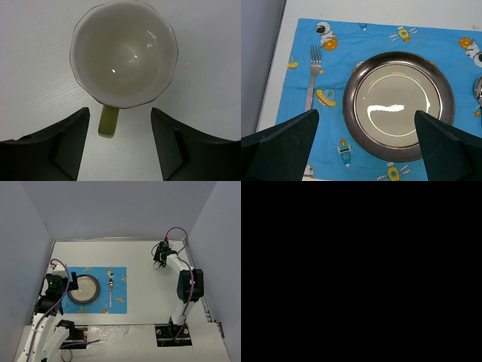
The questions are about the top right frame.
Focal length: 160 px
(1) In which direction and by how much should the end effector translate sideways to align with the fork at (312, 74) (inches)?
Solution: Around 5.2 inches to the left.
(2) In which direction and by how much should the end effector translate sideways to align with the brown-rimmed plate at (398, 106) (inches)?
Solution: Around 2.3 inches to the right.
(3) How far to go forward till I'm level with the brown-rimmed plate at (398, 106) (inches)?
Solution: Estimated 4.5 inches.
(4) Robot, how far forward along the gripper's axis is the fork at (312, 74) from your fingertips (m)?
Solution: Approximately 0.188 metres.
